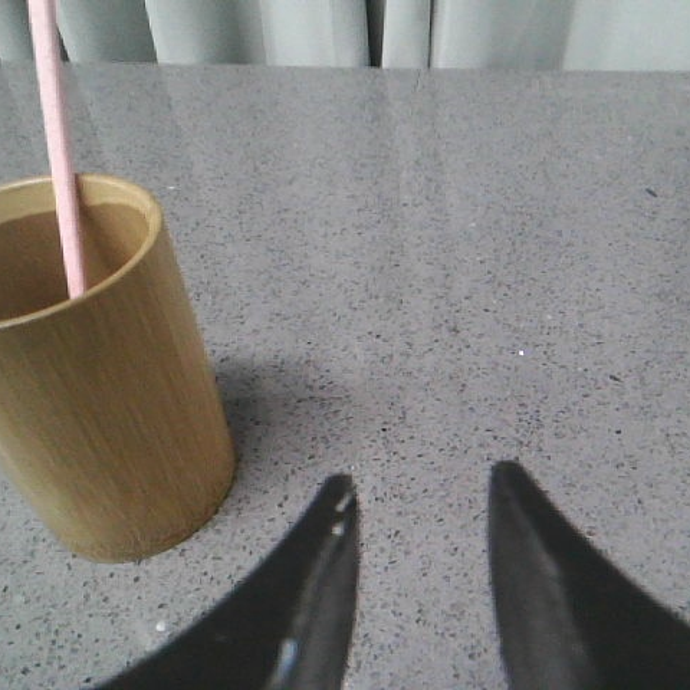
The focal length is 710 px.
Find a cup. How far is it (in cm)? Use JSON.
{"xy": [92, 401], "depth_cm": 22.2}
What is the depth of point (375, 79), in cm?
59.6
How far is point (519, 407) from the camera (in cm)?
33.6
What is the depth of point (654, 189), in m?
0.47
